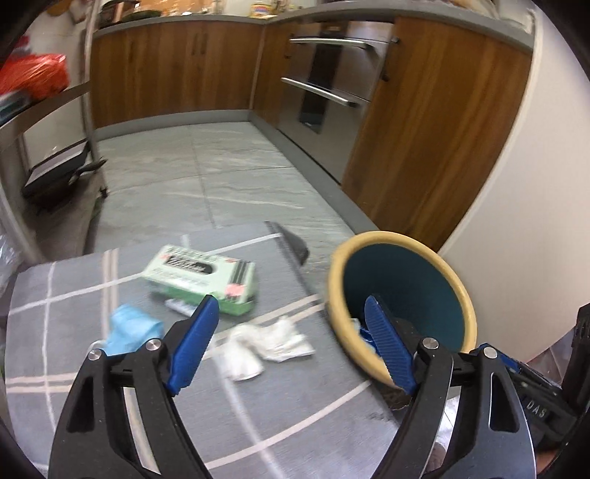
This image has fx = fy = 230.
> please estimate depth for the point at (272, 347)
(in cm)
Depth: 21.9 centimeters.
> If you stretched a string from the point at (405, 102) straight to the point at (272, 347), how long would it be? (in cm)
My estimate is 61.1 centimeters.
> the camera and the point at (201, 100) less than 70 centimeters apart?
no
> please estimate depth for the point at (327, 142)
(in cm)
78.4 centimeters from the camera.
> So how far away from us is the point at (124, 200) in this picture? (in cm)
Around 65.9 centimeters.
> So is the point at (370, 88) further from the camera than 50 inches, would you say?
no
